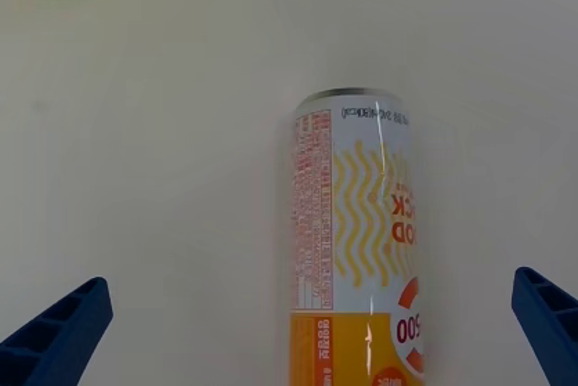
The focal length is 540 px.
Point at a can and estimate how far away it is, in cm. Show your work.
Position in the image: (357, 270)
Edge pixels: (292, 270), (419, 270)
Apparent span = 419 - 292 = 127 px
Real span: about 4.9 cm
Depth = focal length * real span / apparent span = 540 * 4.9 / 127 = 20.8 cm
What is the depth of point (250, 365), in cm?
23.5
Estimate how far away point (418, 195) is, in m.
0.251
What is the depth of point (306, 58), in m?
0.282
